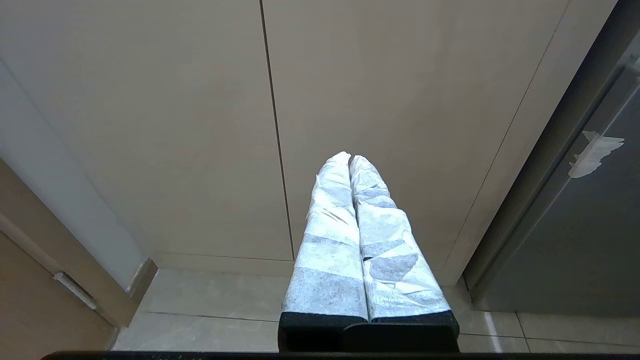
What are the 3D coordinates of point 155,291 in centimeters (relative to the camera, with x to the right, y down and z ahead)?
(-52.5, 36.2, 106.1)

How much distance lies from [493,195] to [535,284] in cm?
31.8

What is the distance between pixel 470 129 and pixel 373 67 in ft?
0.77

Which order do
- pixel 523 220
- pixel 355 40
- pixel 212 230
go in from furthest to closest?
1. pixel 212 230
2. pixel 523 220
3. pixel 355 40

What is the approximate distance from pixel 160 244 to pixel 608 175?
3.580 feet

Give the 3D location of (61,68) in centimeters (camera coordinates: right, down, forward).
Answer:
(-45.3, -19.6, 58.2)

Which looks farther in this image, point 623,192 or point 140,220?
point 140,220

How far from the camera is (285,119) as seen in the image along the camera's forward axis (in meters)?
0.64

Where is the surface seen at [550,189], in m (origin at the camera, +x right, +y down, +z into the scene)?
(0.456, 0.020, 0.639)

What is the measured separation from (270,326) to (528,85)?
0.89m

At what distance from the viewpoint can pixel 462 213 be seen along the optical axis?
0.81m

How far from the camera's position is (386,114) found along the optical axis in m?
0.61

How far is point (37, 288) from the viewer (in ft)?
2.25

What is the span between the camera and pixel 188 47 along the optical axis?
54.6 cm

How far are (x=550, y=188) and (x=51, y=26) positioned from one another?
92.8cm

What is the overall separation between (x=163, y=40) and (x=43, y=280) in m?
0.58

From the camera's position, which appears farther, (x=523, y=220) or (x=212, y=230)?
(x=212, y=230)

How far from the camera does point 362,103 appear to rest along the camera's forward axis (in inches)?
23.72

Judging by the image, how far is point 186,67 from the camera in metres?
0.57

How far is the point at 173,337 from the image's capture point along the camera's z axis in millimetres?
963

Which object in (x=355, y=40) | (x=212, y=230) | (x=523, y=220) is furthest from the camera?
(x=212, y=230)

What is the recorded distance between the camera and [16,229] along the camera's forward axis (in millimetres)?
617

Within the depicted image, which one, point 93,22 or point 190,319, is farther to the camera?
point 190,319
